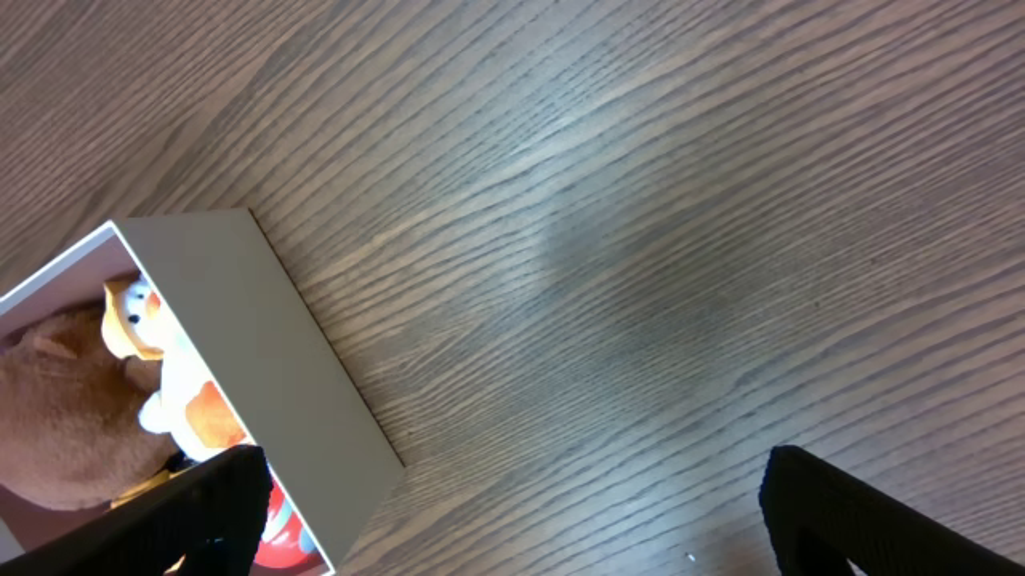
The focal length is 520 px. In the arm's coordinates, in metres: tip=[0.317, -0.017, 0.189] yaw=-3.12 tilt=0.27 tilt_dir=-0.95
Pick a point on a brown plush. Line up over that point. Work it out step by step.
Brown plush: at (80, 453)
Spot straight below the gripper: (564, 275)
Offset right in the picture ≈ -0.258 m
Offset up in the picture ≈ -0.097 m
Picture right, in the arm's axes = (cos(yaw), sin(yaw)) = (cos(-3.12), sin(-3.12)) = (-1.000, -0.022)
Picture up, in the arm's axes = (-sin(yaw), cos(yaw)) = (0.022, -1.000)
Move = offset right * picture right + offset up * picture up = -0.258 * (-1.000, -0.022) + (-0.097) * (0.022, -1.000) = (0.256, 0.103) m
Target = tip + move = (0.317, -0.017) + (0.256, 0.103) = (0.573, 0.086) m
Distance to move = sqrt(0.256^2 + 0.103^2) = 0.276 m
Lined up before moving (within 0.02 m)? 0.276 >= 0.02, so no
